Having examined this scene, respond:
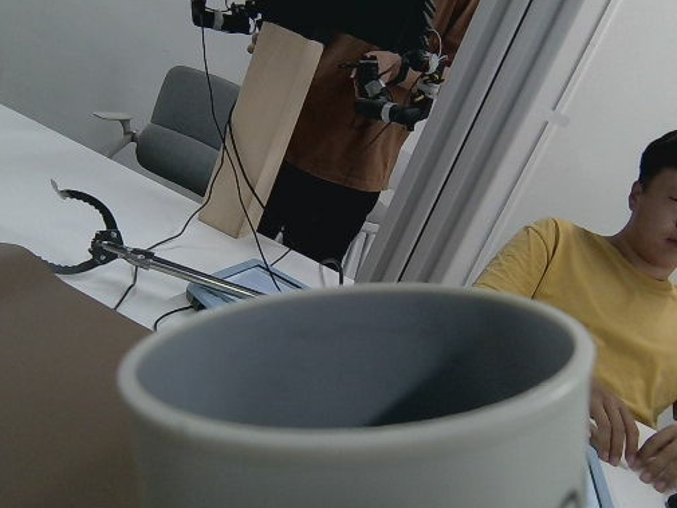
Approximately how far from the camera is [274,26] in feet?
3.629

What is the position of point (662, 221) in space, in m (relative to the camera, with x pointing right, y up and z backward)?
(0.634, 0.063, -1.239)

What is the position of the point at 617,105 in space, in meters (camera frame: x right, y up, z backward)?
(0.956, 0.511, -2.170)

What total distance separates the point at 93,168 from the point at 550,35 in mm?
1055

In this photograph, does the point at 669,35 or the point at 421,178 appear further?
the point at 669,35

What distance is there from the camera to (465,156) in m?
0.442

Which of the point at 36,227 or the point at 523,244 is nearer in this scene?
the point at 36,227

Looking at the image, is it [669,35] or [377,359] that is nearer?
[377,359]

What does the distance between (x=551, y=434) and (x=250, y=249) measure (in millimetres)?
1103

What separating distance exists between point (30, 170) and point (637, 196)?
1201mm

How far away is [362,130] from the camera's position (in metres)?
1.487

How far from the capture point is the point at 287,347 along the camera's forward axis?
0.148 metres

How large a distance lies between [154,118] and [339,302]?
2.378 m

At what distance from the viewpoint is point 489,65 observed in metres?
0.424

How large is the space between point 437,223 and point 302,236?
112.7cm

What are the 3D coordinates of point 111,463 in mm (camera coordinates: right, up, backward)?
(-153, -142, -413)

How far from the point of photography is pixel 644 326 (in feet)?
4.088

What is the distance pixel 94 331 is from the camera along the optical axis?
543mm

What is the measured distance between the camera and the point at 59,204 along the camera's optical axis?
1016mm

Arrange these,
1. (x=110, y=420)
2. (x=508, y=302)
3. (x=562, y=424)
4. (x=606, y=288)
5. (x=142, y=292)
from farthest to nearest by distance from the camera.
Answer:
(x=606, y=288) > (x=142, y=292) > (x=110, y=420) > (x=508, y=302) > (x=562, y=424)

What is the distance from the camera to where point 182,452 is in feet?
0.285

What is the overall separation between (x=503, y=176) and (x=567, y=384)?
0.361 m

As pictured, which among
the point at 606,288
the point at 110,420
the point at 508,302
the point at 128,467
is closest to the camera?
the point at 508,302
